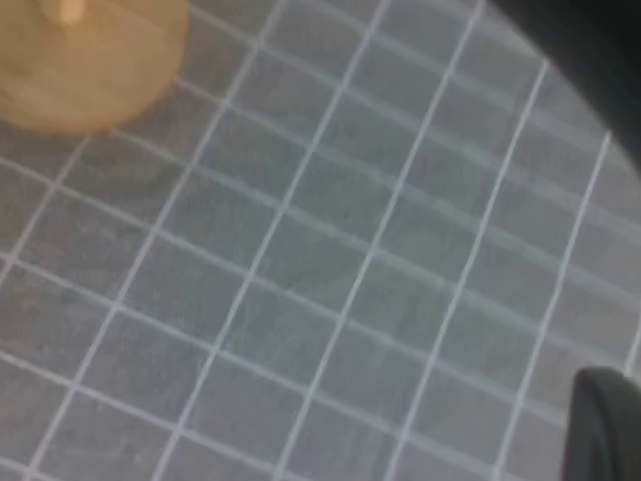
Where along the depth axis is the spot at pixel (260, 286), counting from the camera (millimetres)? 401 mm
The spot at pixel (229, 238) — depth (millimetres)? 406 mm
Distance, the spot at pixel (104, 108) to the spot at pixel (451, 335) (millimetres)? 195 mm
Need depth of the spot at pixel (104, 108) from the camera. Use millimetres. 402 mm
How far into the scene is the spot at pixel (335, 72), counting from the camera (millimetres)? 443 mm
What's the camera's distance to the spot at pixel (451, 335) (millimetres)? 405 mm
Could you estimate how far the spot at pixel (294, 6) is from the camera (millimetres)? 453 mm
